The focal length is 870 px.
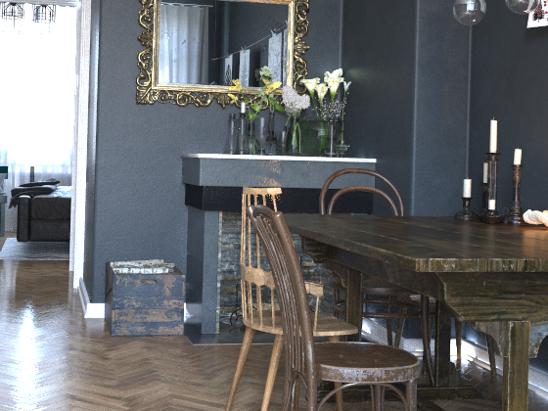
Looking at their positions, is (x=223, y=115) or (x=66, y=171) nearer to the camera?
(x=223, y=115)

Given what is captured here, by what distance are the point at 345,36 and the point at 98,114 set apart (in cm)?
158

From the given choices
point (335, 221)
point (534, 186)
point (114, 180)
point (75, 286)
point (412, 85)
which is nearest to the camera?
point (335, 221)

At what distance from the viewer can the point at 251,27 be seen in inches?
205

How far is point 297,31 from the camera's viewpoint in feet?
17.4

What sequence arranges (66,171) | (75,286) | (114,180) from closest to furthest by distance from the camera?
(114,180) < (75,286) < (66,171)

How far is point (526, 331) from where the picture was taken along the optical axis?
2.31 meters

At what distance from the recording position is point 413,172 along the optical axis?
14.3 feet

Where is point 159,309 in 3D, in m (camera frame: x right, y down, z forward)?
(-0.61, 0.55, 4.58)

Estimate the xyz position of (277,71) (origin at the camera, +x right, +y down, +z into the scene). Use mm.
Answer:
(20, -815, 5265)

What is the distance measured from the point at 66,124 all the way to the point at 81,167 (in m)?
4.57

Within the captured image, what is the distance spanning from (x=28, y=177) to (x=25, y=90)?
1060 millimetres

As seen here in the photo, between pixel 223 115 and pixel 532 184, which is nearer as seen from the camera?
pixel 532 184

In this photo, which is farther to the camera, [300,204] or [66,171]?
[66,171]

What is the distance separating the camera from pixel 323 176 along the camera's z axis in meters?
4.76

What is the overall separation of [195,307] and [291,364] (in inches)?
97.3

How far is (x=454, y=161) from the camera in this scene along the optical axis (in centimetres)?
442

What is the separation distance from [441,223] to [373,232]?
621 millimetres

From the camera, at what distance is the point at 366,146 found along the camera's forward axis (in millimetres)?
4969

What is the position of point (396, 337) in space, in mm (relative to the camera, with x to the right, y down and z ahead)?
(587, 629, 4254)

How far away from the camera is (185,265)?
5207 millimetres

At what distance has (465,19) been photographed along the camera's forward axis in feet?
9.74

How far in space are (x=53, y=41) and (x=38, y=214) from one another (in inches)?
132
